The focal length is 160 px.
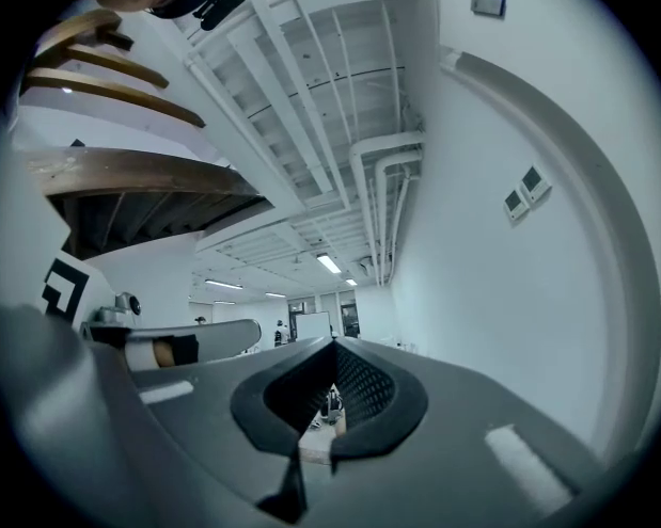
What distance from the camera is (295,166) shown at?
1.30 metres

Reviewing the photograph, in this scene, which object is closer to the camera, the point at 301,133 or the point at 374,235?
the point at 301,133

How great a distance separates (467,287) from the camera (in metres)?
0.74

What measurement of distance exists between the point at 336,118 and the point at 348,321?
370.3 centimetres

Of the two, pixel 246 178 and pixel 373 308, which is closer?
pixel 246 178

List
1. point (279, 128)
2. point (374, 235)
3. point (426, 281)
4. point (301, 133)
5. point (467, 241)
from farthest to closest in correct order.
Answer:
point (374, 235) > point (426, 281) > point (279, 128) > point (301, 133) > point (467, 241)

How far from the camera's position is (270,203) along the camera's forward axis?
1513 millimetres

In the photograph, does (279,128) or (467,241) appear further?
(279,128)

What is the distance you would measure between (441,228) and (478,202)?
452mm

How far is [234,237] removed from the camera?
6.011 ft

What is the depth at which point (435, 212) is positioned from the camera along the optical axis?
0.98m

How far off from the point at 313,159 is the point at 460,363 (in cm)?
176.7

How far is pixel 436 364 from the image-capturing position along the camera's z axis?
6.1cm

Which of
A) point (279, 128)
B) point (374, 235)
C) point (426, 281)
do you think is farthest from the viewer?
point (374, 235)

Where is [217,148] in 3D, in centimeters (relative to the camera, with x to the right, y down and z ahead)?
(-74.1, -74.5, 78.7)

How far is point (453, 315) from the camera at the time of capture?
37.53 inches

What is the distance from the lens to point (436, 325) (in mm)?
1331

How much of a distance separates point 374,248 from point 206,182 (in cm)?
207.2

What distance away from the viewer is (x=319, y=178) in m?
1.14

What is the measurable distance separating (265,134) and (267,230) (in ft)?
3.58

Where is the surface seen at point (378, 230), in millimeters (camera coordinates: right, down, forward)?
(587, -405, 1894)

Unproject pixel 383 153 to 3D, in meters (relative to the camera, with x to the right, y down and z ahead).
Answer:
(0.371, -0.779, 0.959)

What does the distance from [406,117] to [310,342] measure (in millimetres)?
1305
